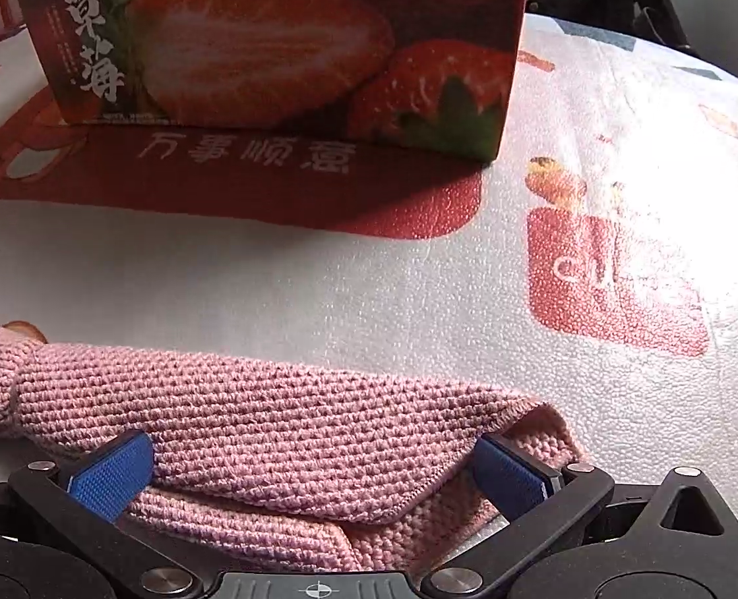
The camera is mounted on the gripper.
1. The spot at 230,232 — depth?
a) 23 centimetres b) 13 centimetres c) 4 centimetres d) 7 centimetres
a
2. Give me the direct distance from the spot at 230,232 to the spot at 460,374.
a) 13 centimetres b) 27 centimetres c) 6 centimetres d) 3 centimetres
a
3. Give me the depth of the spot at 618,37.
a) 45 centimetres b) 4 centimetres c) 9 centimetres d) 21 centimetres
a
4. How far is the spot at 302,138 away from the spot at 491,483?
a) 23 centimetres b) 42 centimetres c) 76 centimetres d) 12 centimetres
a
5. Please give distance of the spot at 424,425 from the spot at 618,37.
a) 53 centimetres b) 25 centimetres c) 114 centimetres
a
